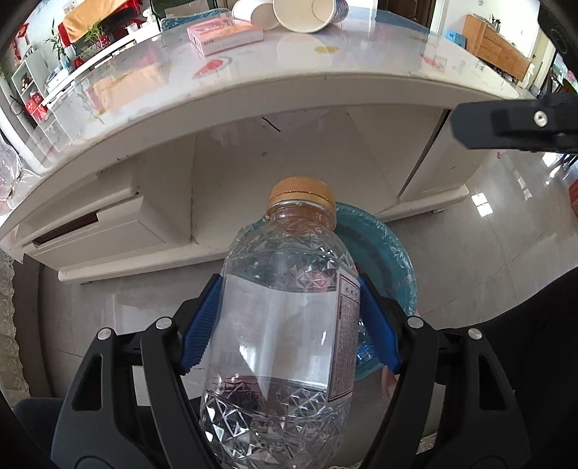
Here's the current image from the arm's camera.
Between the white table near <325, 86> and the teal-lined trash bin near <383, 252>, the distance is 23.6cm.
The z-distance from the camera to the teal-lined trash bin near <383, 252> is 30.5cm.
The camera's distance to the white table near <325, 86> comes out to 17.6cm.
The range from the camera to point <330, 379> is 6.5cm.
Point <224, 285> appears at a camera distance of 9.7cm.
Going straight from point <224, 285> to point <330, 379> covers 6.1cm.
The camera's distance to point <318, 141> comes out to 60.6cm.
